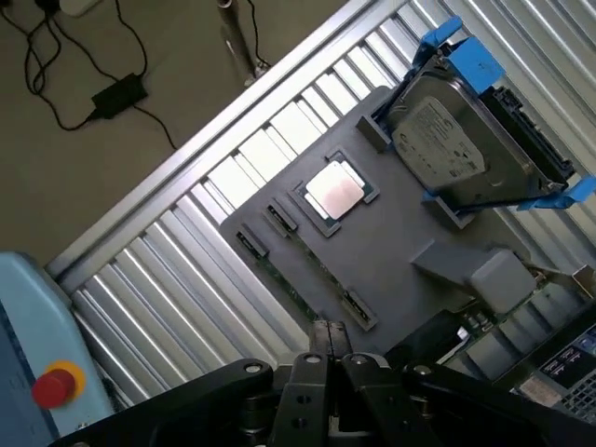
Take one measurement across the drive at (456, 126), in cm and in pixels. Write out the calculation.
True size: about 10.1 cm
Endpoints: (413, 75), (520, 200)
Size in pixels = sqrt((520 - 413)^2 + (200 - 75)^2) = 165 px
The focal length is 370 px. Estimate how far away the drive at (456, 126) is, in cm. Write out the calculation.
Distance from the camera = focal length * true size / size in pixels = 370 * 10.1 / 165 = 22.6 cm
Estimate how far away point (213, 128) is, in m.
0.35
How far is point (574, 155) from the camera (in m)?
0.34
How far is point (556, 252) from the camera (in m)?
0.34
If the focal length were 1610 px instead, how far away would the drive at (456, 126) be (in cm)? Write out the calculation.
Distance from the camera = focal length * true size / size in pixels = 1610 * 10.1 / 165 = 98.6 cm
